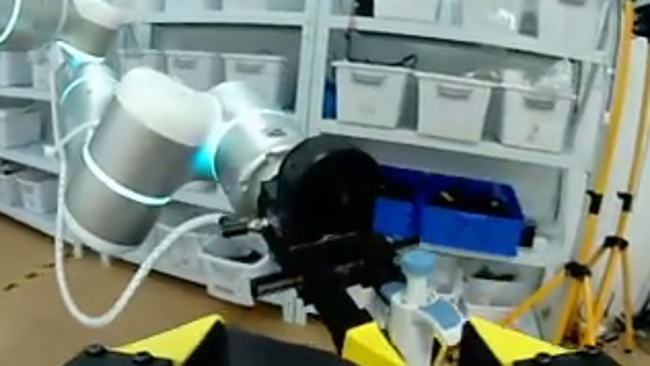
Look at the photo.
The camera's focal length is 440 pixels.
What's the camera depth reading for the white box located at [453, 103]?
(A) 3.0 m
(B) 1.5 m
(B)
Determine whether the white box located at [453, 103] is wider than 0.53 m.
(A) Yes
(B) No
(B)
